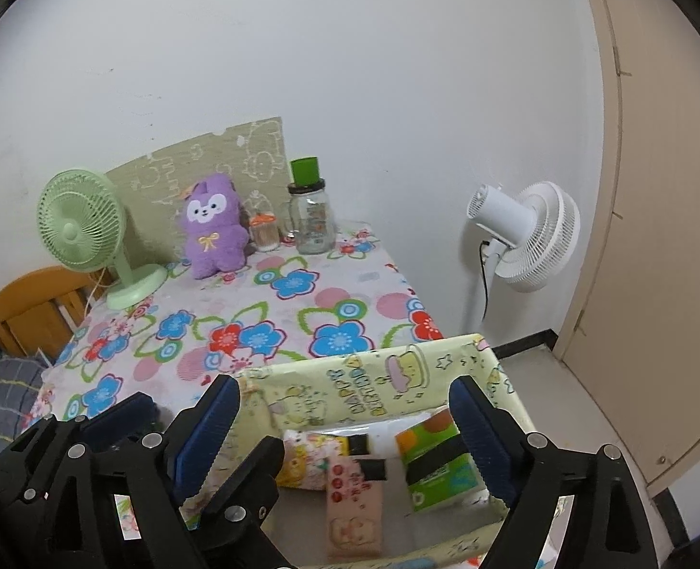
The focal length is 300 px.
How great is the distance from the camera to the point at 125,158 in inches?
19.91

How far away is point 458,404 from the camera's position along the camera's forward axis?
10.1 cm

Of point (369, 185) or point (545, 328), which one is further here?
point (545, 328)

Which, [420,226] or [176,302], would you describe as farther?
[420,226]

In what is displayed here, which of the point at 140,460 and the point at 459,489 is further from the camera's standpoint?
the point at 459,489

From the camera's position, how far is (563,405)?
36.04 inches

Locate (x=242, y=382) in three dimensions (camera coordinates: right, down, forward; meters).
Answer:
(-0.080, 0.072, 0.200)

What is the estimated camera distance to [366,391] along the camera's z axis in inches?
8.83

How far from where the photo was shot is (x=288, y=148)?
60.0 centimetres

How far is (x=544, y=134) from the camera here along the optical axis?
26.08 inches

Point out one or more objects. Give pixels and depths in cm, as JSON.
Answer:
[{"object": "yellow cartoon pack", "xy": [312, 455], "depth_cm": 20.6}, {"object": "yellow cartoon-print box", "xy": [370, 387], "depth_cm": 22.3}, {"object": "green tissue pack", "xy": [436, 464], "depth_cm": 17.7}, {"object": "pink pack", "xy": [353, 503], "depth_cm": 16.8}]

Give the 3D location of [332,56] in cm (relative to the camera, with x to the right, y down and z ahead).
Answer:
(-3.5, -50.0, 50.4)

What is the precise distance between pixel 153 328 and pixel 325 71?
2.040 ft

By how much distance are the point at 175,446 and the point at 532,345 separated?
4.799 ft

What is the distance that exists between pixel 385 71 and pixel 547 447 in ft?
2.349

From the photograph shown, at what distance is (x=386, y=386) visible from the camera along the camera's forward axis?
0.224 meters

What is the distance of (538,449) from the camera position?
0.061 metres
